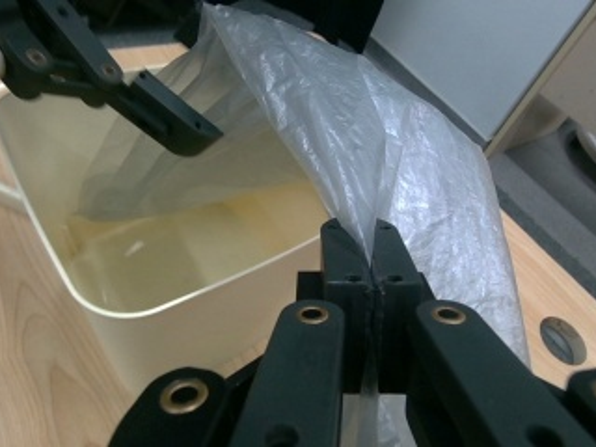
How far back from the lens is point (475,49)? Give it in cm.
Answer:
144.8 cm
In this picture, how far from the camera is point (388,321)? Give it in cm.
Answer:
7.6 cm
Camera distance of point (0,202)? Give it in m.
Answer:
0.339 m
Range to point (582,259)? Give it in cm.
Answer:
133.4 cm
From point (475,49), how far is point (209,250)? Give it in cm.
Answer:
147.3 cm
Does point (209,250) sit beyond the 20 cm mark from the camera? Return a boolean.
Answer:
True
